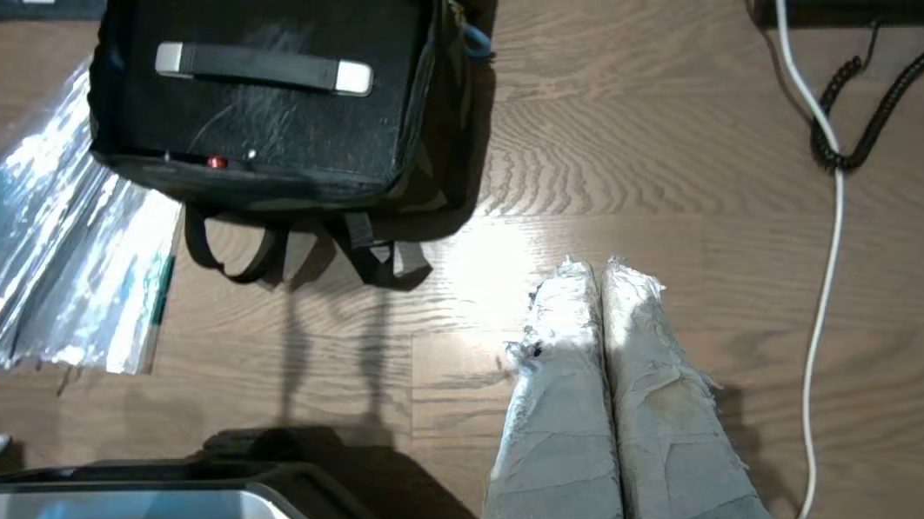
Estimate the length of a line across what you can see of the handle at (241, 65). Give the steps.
Actual size ≈ 20.1 cm
Opposite edges: (155, 56), (373, 79)
Apparent size = √((373 − 155)² + (79 − 56)²) = 219 px
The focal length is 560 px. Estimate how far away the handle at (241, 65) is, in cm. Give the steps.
Distance = focal length × actual size / apparent size = 560 × 20.1 / 219 = 51.4 cm
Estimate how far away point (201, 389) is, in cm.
65.4
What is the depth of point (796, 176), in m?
0.63
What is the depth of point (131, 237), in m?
0.65
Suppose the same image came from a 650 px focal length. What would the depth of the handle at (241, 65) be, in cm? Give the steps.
Distance = focal length × actual size / apparent size = 650 × 20.1 / 219 = 59.7 cm
